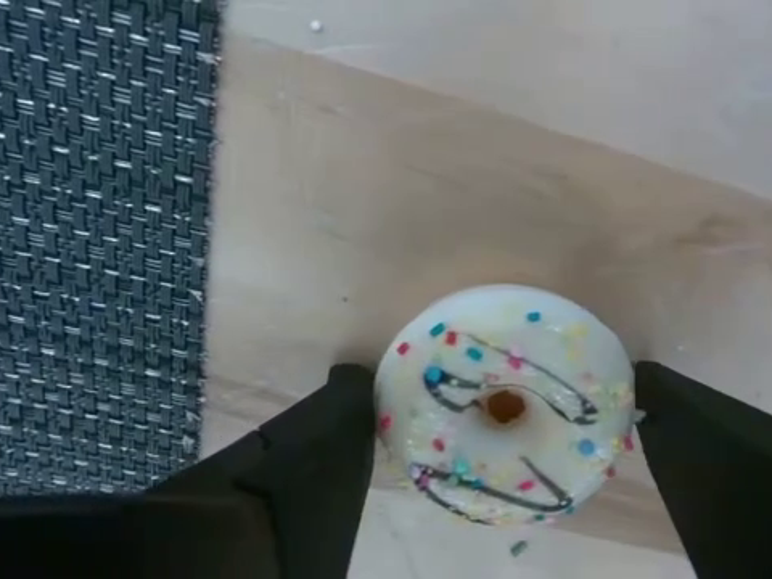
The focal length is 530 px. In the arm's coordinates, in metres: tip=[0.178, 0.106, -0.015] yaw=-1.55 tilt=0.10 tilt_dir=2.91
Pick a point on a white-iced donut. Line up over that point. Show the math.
White-iced donut: pixel (502, 404)
Going straight down, the gripper lands at: (507, 387)
Error right in the picture ≈ -0.002 m
Error up in the picture ≈ 0.008 m, ignoring height (the point only appears below the landing spot because of the viewpoint)
Picture right, in the arm's axes = (cos(yaw), sin(yaw)) = (cos(-1.55), sin(-1.55)) = (0.021, -1.000)
Picture up, in the arm's axes = (-sin(yaw), cos(yaw)) = (1.000, 0.021)
Move = error right × picture right + error up × picture up = -0.002 × (0.021, -1.000) + 0.008 × (1.000, 0.021) = (0.008, 0.002) m
Target = tip + move = (0.178, 0.106) + (0.008, 0.002) = (0.186, 0.108) m
Length of the move = √(0.008² + 0.002²) = 0.008 m
Lined up before the move (within 0.02 m)? 0.008 < 0.02, so yes
